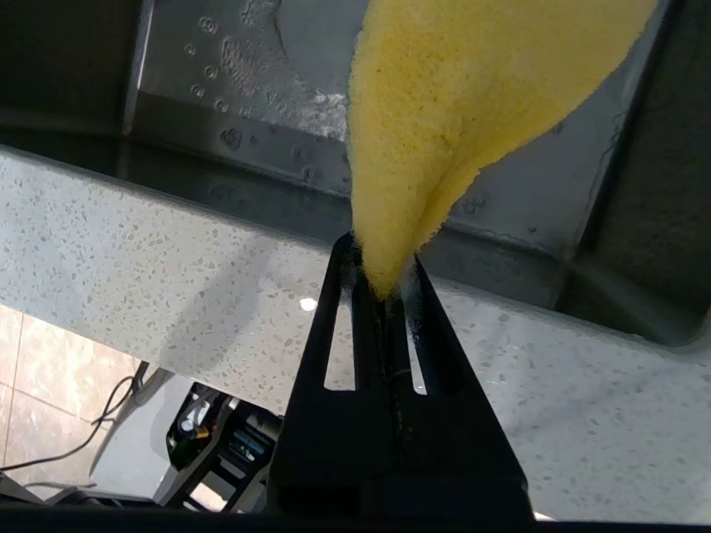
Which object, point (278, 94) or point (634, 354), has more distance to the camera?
point (278, 94)
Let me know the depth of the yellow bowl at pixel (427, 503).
not in the image
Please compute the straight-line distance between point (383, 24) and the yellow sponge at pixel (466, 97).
0.9 inches
